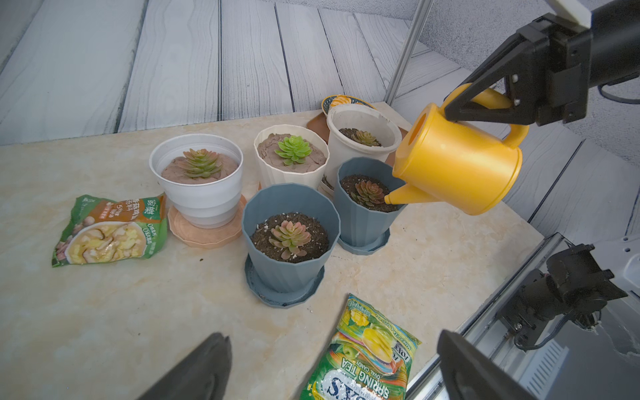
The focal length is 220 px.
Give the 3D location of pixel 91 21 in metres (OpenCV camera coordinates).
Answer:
(-0.428, -0.324, 0.408)

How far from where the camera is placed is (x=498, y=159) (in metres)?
0.248

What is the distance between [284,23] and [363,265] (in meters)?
0.596

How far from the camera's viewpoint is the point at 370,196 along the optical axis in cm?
41.2

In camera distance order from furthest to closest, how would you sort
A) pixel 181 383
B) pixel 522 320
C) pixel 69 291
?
pixel 522 320 → pixel 69 291 → pixel 181 383

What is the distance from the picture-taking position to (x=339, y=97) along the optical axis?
2.374 ft

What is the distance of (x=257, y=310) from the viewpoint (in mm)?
351

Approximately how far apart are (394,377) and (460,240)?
35.8 centimetres

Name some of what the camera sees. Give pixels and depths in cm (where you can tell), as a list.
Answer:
- soil [346, 182]
- spout [404, 193]: 32.8 cm
- light-looking plastic watering can [457, 163]: 25.3 cm

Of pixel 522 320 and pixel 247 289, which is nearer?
pixel 247 289

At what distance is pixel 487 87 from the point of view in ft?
0.720

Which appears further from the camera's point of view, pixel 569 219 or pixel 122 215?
pixel 569 219

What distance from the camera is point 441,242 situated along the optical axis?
521 millimetres

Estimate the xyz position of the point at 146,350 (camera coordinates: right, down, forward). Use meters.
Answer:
(-0.239, 0.170, 0.293)

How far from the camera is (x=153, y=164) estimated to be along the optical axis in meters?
0.324

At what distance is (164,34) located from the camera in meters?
0.469

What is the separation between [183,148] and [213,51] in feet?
0.997

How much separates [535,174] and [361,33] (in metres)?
0.652
